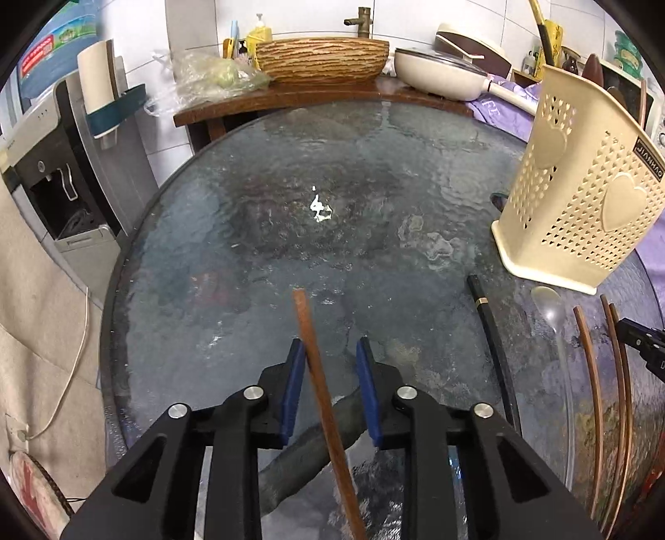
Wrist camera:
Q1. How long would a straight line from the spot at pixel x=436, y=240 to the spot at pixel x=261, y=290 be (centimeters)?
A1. About 13.3 centimeters

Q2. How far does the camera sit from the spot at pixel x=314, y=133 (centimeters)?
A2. About 30.5 centimeters

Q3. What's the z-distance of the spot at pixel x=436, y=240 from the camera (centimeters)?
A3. About 18.4 centimeters

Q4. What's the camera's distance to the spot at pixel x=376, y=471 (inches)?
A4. About 3.7 inches

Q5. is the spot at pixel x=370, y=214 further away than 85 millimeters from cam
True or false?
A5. True

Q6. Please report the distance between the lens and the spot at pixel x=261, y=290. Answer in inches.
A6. About 6.1 inches

